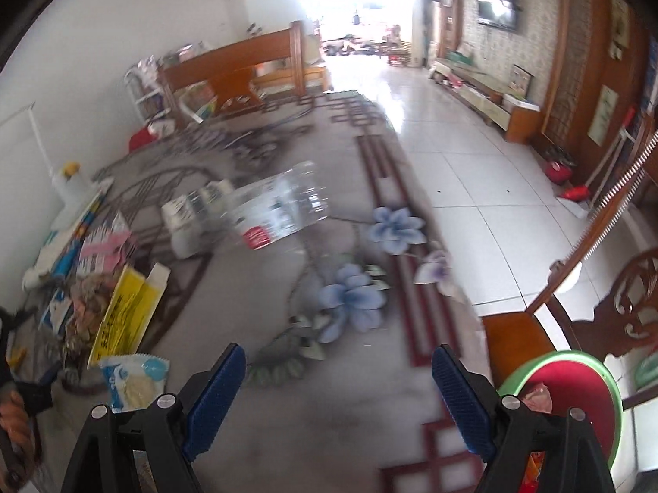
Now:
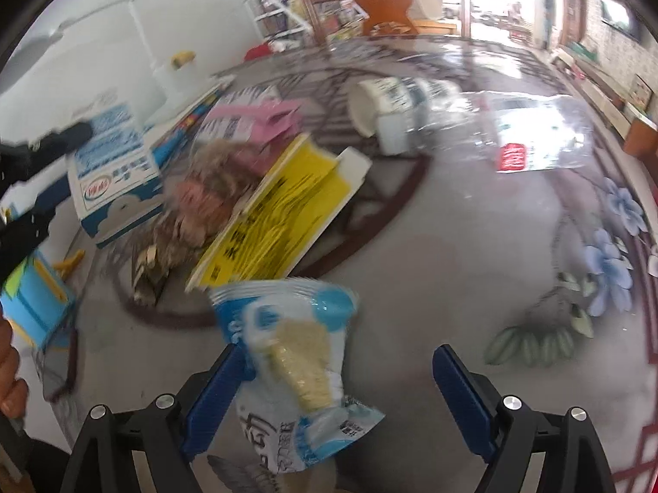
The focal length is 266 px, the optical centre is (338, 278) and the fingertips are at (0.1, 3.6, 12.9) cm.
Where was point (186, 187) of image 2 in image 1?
[77, 305]
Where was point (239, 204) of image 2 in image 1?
[105, 314]
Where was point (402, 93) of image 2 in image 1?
[187, 208]
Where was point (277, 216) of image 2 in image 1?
[120, 320]
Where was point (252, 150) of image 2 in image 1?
[107, 276]
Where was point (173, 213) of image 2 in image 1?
[73, 319]
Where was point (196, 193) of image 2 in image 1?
[81, 311]
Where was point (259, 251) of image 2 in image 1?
[115, 341]
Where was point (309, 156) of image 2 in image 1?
[131, 278]
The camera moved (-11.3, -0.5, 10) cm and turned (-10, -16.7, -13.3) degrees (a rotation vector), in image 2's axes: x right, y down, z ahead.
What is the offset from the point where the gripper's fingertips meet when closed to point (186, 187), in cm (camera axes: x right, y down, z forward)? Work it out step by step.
Same point in image 1: (77, 305)
Lens distortion: too large to triangulate
Depth ≈ 13.6 cm
Right of the camera ≈ -9.3 cm
Down from the camera ≈ -5.5 cm
From the fingertips = (right, down, depth) - fingertips = (-9.3, -5.5, 13.6) - (0.1, 3.6, 12.9) = (-9.4, -9.1, 0.7) cm
Between the fingers? no
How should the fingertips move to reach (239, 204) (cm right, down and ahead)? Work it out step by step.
Same point in image 1: (105, 314)
Lens distortion: large, but it has little effect on this depth
With the camera's turn undone = (105, 314) rotated by (10, 16.7, 13.3) degrees = (218, 228)
Parallax in y = 228 - 204 = 24 px
Pixels from centre = 228 - 278 = -50 px
Depth = (focal length × move down - pixels from centre × move ahead) / parallax = (266 × (-0.5) - (-50) × 10) / 24 = (-133 - (-500)) / 24 = 367 / 24 = 15.3 cm
Right of the camera ≈ -6.2 cm
Down from the camera ≈ -4.6 cm
From the fingertips = (right, down, depth) - fingertips = (-6.2, -4.6, 15.3) - (0.1, 3.6, 12.9) = (-6.3, -8.2, 2.4) cm
Between the fingers? no
